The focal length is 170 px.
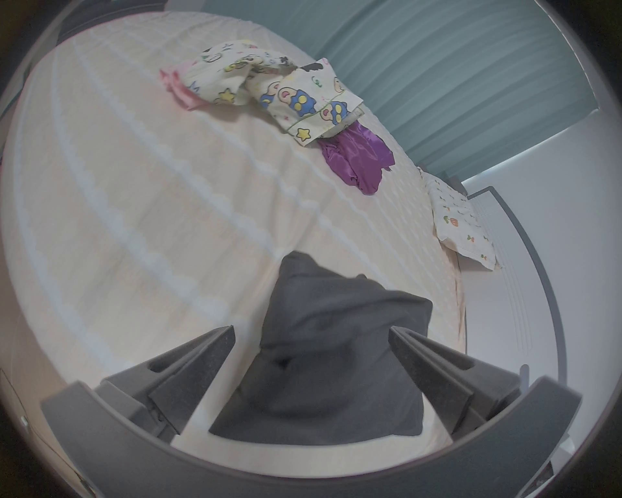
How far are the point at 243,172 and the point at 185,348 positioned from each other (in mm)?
173

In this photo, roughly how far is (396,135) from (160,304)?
5.528 feet

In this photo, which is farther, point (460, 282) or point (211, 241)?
point (460, 282)

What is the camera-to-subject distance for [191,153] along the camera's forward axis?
0.453 feet

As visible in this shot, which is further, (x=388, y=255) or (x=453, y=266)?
(x=453, y=266)

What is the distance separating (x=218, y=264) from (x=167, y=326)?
0.063m

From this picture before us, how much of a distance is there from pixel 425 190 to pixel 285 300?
101.6 centimetres

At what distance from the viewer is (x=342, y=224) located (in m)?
0.242

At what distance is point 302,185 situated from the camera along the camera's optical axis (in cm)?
21.9

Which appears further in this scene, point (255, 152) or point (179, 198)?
point (255, 152)

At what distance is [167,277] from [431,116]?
1.702 metres

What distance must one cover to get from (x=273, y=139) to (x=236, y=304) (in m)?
0.224

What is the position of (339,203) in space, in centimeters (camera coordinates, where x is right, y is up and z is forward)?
(4.5, 7.0, 25.4)

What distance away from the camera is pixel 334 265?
0.679ft

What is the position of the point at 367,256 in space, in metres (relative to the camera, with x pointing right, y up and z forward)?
(0.089, -0.012, 0.254)

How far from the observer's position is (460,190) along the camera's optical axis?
100.6cm

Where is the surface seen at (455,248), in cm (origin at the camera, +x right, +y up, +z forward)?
(64.5, 0.1, 60.2)

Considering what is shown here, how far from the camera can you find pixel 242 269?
140 mm

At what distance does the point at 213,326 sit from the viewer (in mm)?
110

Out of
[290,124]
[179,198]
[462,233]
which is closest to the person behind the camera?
[179,198]

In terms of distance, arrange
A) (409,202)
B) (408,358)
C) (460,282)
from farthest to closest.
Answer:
(460,282) > (409,202) > (408,358)

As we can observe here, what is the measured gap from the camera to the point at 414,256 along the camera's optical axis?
15.03 inches

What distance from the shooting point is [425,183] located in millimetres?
853
